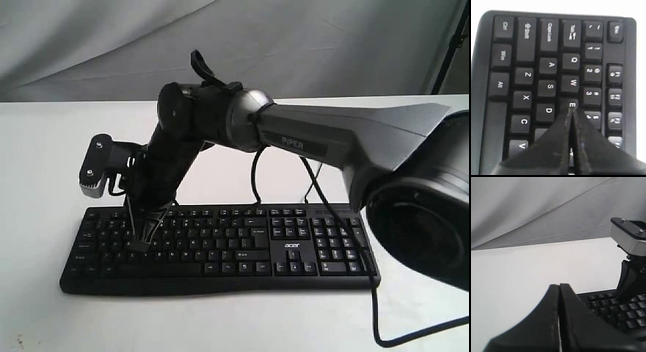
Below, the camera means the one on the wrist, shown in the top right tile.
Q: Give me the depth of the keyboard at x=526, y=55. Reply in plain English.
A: Along the camera's viewing axis, the keyboard at x=526, y=55 is 0.150m out.
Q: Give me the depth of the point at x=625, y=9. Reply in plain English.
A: Along the camera's viewing axis, the point at x=625, y=9 is 0.167m out.
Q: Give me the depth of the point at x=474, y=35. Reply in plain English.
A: Along the camera's viewing axis, the point at x=474, y=35 is 0.165m out.
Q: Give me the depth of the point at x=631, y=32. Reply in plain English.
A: Along the camera's viewing axis, the point at x=631, y=32 is 0.154m out.
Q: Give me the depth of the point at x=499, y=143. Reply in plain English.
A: Along the camera's viewing axis, the point at x=499, y=143 is 0.145m out.
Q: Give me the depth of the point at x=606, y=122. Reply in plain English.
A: Along the camera's viewing axis, the point at x=606, y=122 is 0.146m out.
